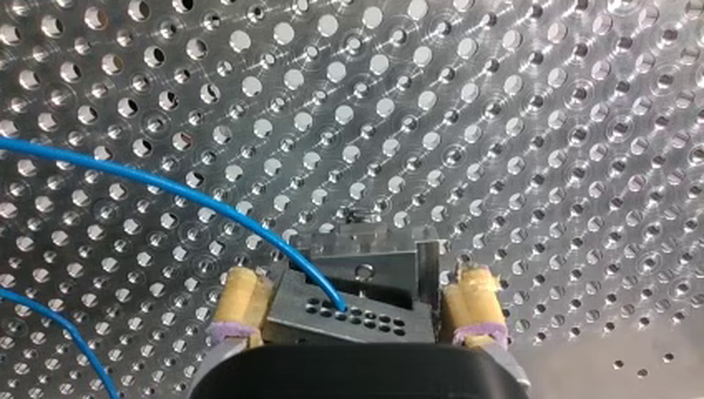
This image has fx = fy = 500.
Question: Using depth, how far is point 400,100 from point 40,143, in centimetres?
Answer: 17.4

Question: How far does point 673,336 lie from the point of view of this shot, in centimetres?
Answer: 29.6

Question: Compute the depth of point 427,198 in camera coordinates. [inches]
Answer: 10.1

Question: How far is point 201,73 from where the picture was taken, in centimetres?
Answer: 22.9

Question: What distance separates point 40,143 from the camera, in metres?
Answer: 0.241

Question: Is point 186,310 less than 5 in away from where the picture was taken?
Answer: no

